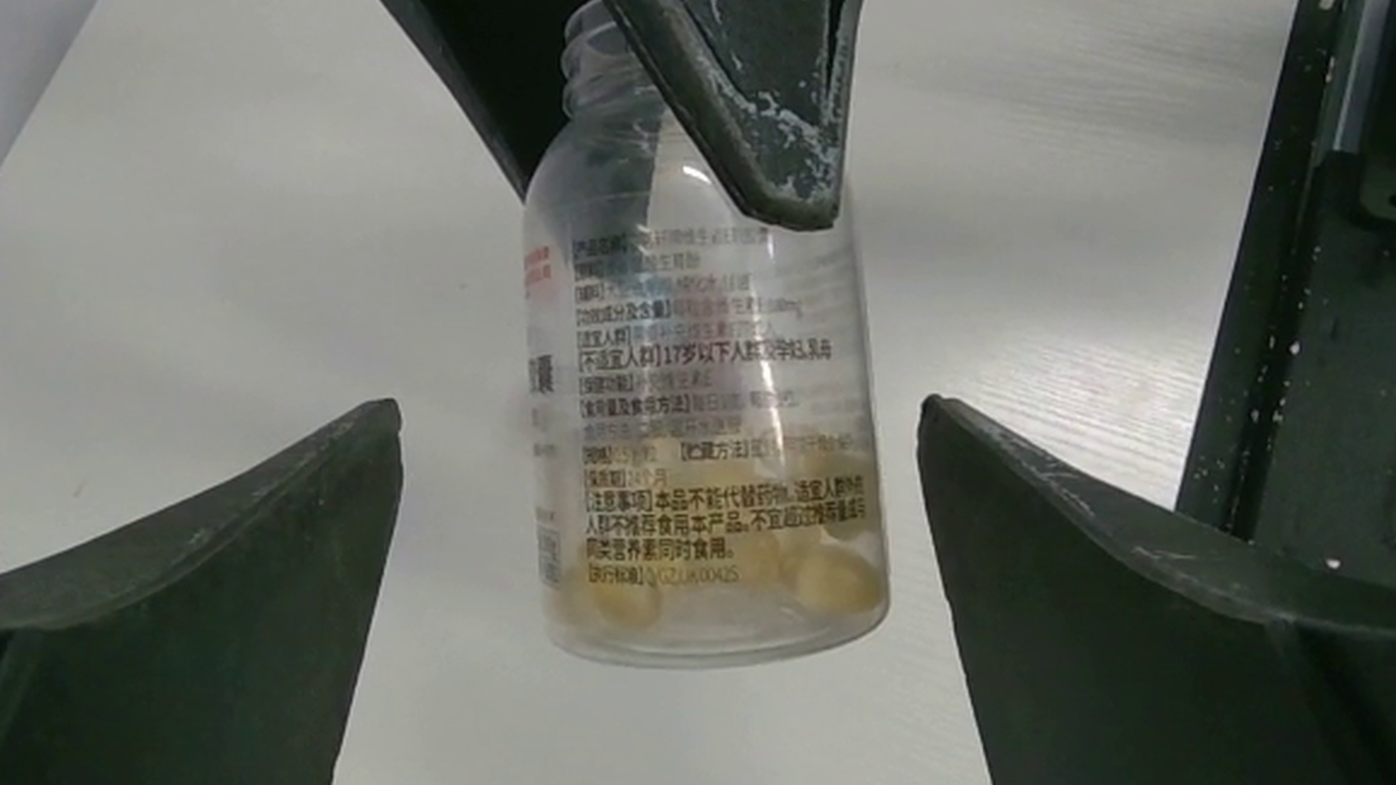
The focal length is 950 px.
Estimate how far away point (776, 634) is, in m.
0.113
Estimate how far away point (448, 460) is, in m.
0.475
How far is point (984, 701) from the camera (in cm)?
11.8
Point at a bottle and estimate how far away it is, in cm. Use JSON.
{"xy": [708, 518], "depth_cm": 11.4}
